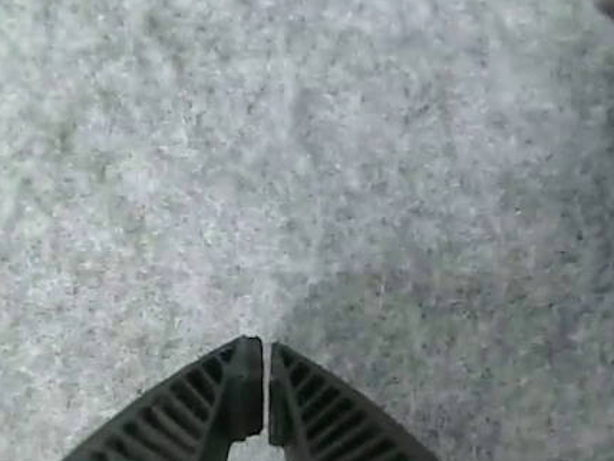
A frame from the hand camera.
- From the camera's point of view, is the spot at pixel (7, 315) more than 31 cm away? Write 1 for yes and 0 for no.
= 0
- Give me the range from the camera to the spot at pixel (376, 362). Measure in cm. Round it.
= 13
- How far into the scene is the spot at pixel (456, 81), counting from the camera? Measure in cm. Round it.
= 14
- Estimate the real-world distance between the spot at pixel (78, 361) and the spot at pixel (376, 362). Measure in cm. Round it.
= 7
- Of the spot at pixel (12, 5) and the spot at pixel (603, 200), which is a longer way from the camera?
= spot at pixel (12, 5)
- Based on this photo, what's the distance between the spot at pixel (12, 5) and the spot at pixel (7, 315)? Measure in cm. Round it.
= 7
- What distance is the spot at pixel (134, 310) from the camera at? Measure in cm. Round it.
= 14
